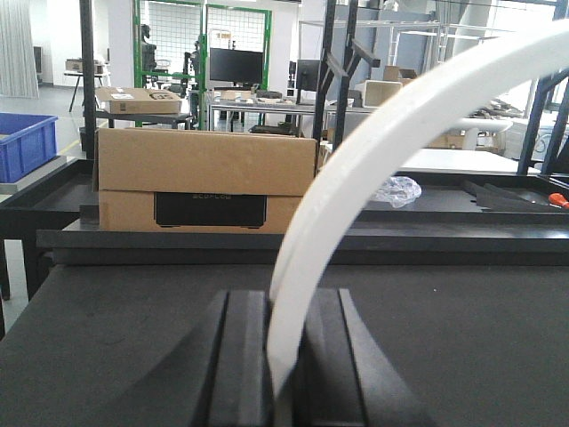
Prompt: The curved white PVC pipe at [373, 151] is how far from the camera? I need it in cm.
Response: 7.8 cm

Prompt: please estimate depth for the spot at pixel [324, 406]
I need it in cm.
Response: 6.9 cm

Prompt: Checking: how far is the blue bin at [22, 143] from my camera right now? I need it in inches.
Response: 57.2 in

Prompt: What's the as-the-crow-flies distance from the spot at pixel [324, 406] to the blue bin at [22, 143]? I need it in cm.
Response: 163.0 cm

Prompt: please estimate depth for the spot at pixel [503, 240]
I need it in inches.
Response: 40.7 in

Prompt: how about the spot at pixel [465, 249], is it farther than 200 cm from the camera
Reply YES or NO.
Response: NO

